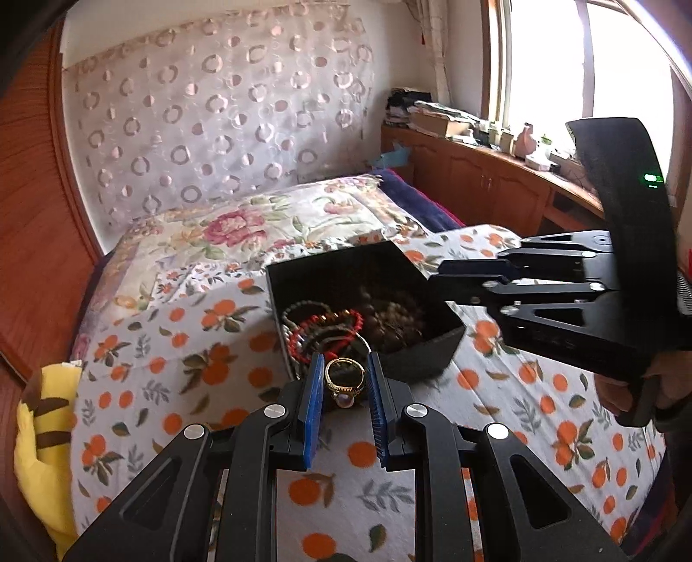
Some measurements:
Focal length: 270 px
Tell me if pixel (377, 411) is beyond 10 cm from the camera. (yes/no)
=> No.
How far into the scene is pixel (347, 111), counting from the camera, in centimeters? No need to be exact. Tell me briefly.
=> Seen from the camera, pixel (347, 111) lies at a depth of 173 cm.
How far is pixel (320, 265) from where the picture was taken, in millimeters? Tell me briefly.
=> The estimated depth of pixel (320, 265) from the camera is 254 mm.
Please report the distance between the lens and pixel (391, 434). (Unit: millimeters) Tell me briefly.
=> The z-distance from the camera to pixel (391, 434) is 73 mm.
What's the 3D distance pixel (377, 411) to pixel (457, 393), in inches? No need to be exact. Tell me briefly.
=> The real-world distance between pixel (377, 411) and pixel (457, 393) is approximately 6 in.
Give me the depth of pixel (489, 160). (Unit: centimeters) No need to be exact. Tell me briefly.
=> Pixel (489, 160) has a depth from the camera of 119 cm.
